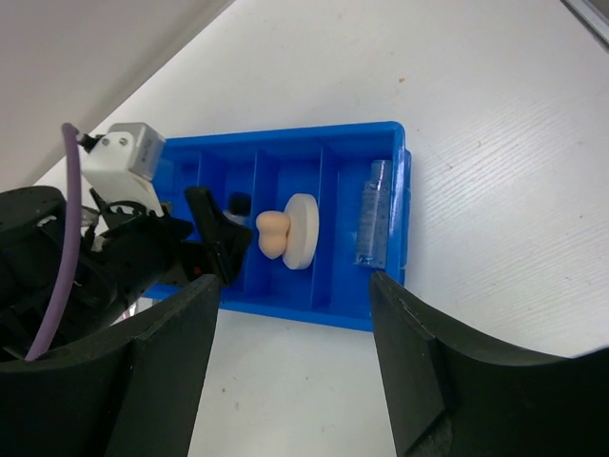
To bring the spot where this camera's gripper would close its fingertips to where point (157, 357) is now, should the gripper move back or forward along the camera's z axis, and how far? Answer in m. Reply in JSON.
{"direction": "back", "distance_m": 0.061}

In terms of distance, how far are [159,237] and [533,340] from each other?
36.6 centimetres

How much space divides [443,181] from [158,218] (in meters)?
0.30

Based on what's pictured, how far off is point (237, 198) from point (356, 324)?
0.21m

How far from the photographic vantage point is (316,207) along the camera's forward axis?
407 mm

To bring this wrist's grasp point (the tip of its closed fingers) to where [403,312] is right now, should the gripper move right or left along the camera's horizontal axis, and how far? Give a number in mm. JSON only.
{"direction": "right", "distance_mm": 31}

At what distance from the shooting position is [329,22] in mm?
488

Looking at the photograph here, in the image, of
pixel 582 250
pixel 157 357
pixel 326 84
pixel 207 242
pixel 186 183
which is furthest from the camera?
pixel 186 183

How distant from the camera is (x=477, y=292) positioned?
39.0 centimetres

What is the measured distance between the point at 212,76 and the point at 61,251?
401 mm

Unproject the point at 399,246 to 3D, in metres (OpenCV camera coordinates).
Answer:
(0.086, 0.014, 0.348)

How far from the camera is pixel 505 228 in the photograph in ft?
1.26

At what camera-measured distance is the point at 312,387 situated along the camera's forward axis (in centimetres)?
45.0

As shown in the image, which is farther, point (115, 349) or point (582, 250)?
point (582, 250)

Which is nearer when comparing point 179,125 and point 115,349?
point 115,349

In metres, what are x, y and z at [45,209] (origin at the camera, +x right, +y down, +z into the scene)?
(-0.159, -0.013, 0.226)

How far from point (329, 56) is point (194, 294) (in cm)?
44.4

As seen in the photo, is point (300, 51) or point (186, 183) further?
point (186, 183)

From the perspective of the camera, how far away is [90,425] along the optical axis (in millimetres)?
62

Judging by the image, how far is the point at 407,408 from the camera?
94 mm

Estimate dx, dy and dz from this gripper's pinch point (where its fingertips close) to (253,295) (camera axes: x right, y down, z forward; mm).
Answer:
(-57, 57, 296)

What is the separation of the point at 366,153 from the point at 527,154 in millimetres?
165

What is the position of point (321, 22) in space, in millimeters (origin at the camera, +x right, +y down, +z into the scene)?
(20, -276, 493)

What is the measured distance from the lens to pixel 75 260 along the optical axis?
23.7 cm

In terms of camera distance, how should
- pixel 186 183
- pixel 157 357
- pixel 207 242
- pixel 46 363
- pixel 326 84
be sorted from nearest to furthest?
1. pixel 46 363
2. pixel 157 357
3. pixel 207 242
4. pixel 326 84
5. pixel 186 183

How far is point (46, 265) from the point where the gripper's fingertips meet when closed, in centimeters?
17.8

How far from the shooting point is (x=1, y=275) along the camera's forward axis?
21.6 cm
